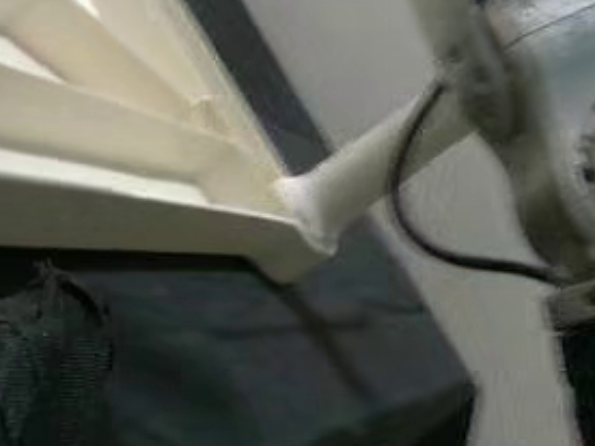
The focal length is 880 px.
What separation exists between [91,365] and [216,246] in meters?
0.278

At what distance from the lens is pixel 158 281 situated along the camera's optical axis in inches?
13.33

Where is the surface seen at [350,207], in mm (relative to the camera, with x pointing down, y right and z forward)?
(-7, 28, 447)

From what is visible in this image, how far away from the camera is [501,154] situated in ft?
0.846

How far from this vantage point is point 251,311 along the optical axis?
0.389m

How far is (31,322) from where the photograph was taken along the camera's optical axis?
88mm

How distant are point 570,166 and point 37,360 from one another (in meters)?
0.185

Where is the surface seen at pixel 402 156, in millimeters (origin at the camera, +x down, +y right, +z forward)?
(-31, 51, 418)

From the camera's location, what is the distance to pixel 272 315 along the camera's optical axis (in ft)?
1.335

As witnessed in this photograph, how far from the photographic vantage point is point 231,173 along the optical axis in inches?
16.24

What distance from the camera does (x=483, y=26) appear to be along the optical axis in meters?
0.237

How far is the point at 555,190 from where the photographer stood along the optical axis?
0.240m

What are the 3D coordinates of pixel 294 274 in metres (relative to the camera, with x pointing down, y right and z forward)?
(0.026, -0.001, 0.438)

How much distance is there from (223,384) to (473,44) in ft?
0.531

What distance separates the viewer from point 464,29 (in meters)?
0.243

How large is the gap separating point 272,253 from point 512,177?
177mm
